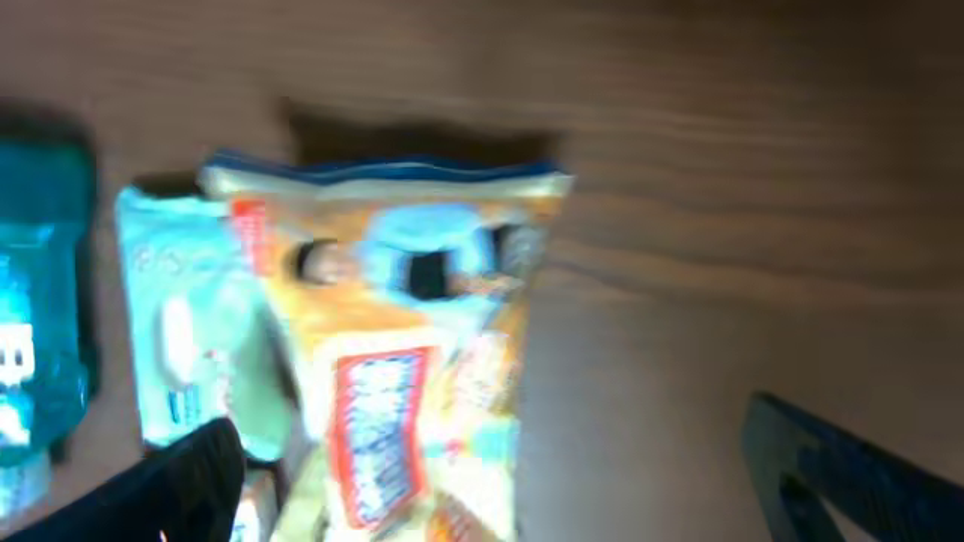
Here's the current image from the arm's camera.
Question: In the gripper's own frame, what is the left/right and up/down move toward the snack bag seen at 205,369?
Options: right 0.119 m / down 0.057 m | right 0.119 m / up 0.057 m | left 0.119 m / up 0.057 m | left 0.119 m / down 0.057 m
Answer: left 0.119 m / down 0.057 m

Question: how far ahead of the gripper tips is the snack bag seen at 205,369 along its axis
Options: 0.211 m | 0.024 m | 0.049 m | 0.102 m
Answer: 0.102 m

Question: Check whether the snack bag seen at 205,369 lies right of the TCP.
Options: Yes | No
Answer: No

